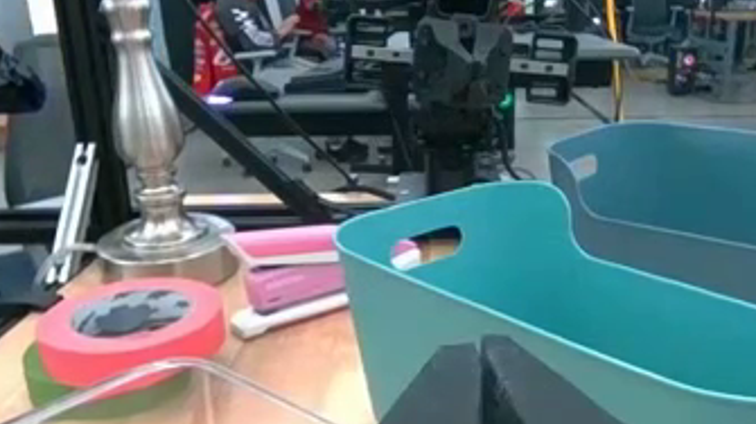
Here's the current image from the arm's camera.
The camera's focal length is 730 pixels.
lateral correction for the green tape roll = Left
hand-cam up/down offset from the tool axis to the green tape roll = Down 20 cm
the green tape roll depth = 46 cm
